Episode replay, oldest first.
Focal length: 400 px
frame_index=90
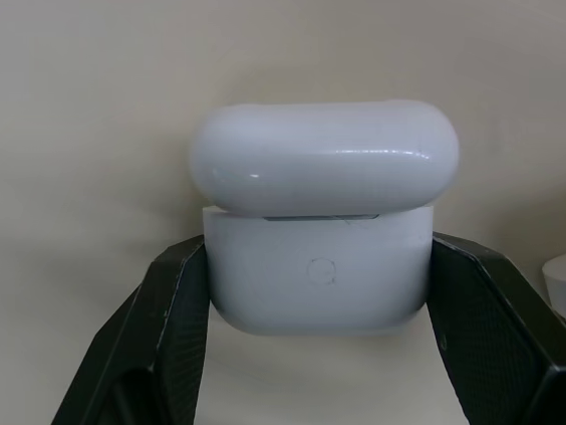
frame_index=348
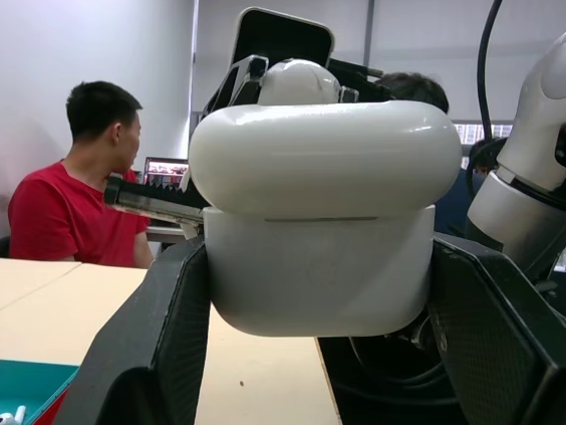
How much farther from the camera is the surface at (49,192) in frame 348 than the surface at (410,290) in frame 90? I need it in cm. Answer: 83.8 cm
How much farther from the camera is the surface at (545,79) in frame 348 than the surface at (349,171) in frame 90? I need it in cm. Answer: 19.2 cm
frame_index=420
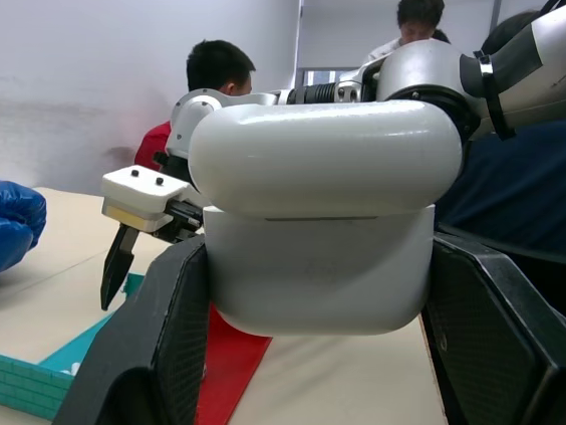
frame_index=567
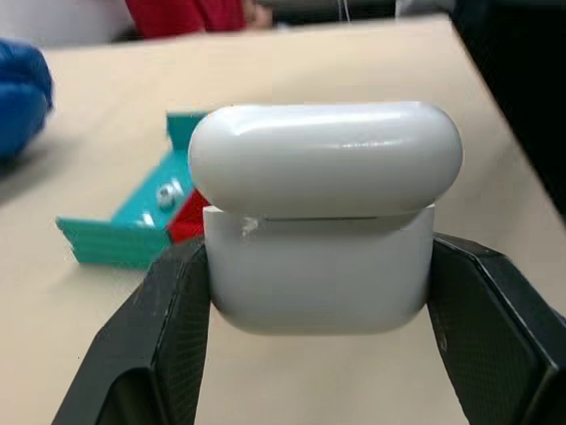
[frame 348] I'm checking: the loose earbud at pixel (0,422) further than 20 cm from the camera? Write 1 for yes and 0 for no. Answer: 1
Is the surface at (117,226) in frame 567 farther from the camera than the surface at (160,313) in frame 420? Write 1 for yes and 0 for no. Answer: 1
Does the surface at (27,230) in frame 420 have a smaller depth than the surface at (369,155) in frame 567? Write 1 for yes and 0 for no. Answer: 0
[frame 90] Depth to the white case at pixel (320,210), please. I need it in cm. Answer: 7.5 cm
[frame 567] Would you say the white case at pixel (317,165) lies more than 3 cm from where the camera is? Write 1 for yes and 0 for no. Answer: 1
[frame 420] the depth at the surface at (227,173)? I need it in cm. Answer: 7.5 cm
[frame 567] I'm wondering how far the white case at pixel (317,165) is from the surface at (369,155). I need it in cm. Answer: 0.9 cm
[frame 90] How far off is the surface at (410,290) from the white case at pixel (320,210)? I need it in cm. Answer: 2.7 cm
